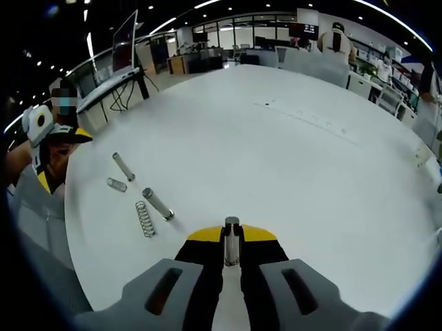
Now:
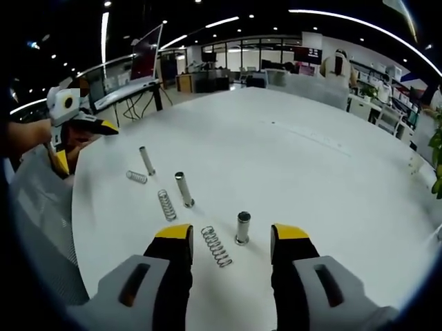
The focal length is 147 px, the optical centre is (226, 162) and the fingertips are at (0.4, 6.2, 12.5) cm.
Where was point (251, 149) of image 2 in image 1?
[243, 140]
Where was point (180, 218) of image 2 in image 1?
[160, 234]
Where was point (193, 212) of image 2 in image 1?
[173, 226]
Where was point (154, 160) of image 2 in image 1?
[134, 162]
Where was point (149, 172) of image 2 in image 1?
[128, 177]
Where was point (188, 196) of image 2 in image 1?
[164, 210]
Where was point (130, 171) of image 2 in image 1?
[111, 178]
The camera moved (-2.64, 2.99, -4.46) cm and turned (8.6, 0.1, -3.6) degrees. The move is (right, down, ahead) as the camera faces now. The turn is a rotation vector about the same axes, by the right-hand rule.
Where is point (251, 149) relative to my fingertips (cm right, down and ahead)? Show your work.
Match in image 1: (243, 140)
Lens distortion: small
Corrected for the turn = (243, 140) rotated by (-8.6, -0.1, 3.6) degrees = (243, 163)
Parallax in y = 163 - 149 = 14 px
Pixels from centre = 163 - 162 = 1 px
Depth = (focal length * move down - pixels from centre * move ahead) / parallax = (147 * 2.99 - 1 * (-4.46)) / 14 = (439.53 - (-4.46)) / 14 = 443.99 / 14 = 31.7 cm
Right of the camera = (x - centre x) * depth / focal length = (251 - 226) * 31.7 / 147 = 5.4 cm
Down from the camera = (y - centre y) * depth / focal length = (149 - 162) * 31.7 / 147 = -2.8 cm
Offset = (right, down, depth) - fingertips = (5.4, -2.8, 31.7) - (0.4, 6.2, 12.5) = (5.0, -9.0, 19.2) cm
Would closing now pinch that exact spot? no
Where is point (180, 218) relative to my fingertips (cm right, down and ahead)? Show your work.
Match in image 1: (160, 234)
Lens distortion: too large to triangulate
Depth ≈ 18.6 cm
Right of the camera ≈ -6.4 cm
Down from the camera ≈ 7.9 cm
Offset = (right, down, depth) - fingertips = (-6.4, 7.9, 18.6) - (0.4, 6.2, 12.5) = (-6.8, 1.7, 6.1) cm
Would closing now pinch that exact spot? no
